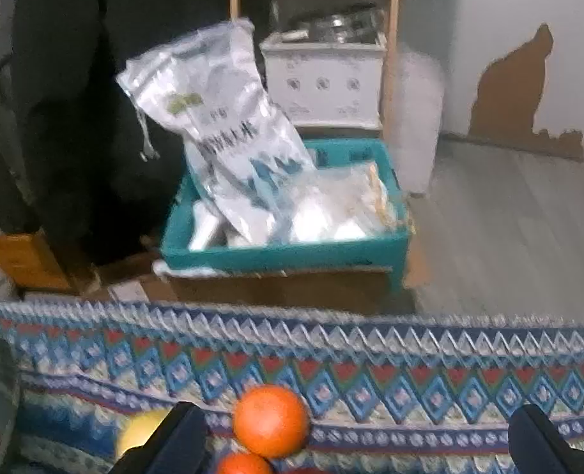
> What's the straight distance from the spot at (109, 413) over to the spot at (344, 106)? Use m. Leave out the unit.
0.62
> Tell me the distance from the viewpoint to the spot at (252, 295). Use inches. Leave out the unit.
23
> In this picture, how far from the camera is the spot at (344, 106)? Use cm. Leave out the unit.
71
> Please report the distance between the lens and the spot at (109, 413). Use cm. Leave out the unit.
33
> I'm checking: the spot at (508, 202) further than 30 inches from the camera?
yes
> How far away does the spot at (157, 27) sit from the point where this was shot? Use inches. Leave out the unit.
22
